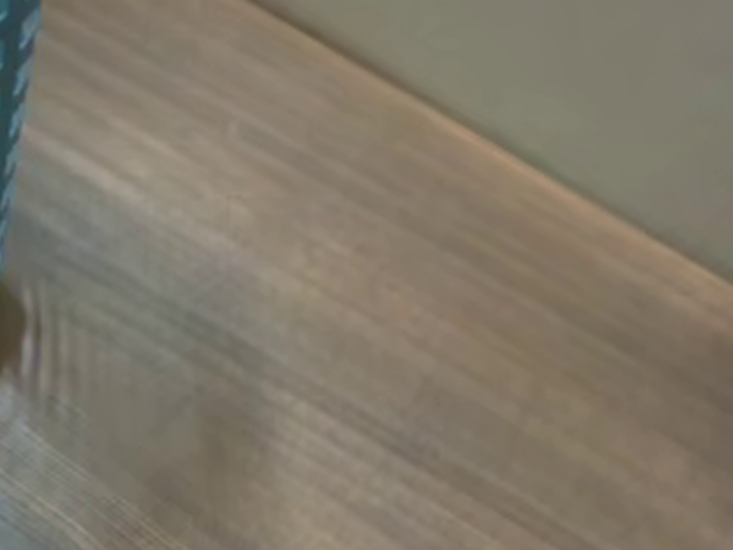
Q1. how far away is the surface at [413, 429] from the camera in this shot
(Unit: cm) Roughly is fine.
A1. 52

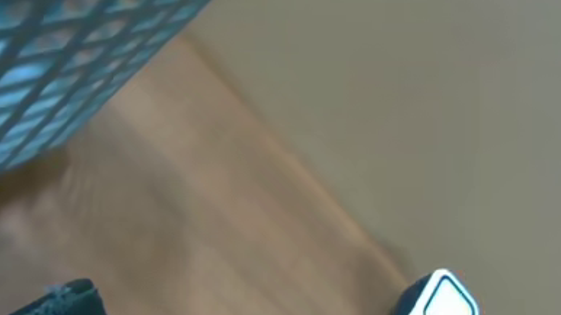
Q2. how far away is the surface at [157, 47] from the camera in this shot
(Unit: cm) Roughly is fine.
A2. 34

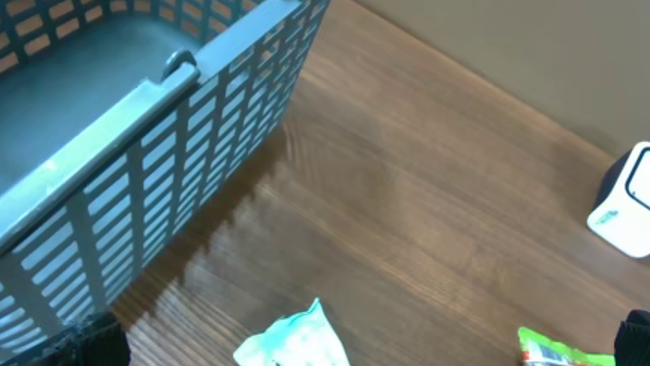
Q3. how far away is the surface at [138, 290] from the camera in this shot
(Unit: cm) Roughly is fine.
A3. 45

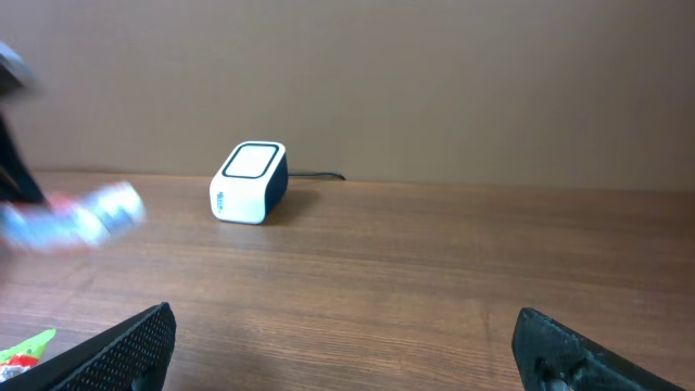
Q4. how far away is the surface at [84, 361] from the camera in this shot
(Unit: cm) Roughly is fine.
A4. 6

